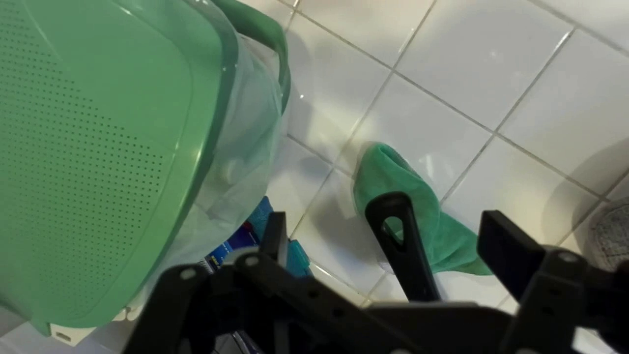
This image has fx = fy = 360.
Input: What depth does the camera see the spot at pixel (464,285) at? A rough figure will do.
Output: Its depth is about 0.39 metres.
Input: Depth estimate for the spot at pixel (186,44), please. A rough figure will do.
Output: It's about 0.17 metres away.
Input: The spot at pixel (432,75): more than 0.56 metres from the lens or not?
Output: no
Input: The spot at pixel (543,71) is how far from the camera? A rough figure will do.
Output: It's roughly 0.32 metres from the lens.
Input: The spot at pixel (320,78) is how far from the camera? A rough figure will do.
Output: 0.38 metres.
Input: Estimate how far the spot at pixel (432,75) lies from the spot at pixel (143,95) in the physical scene. A rough figure will do.
Output: The distance is about 0.27 metres.
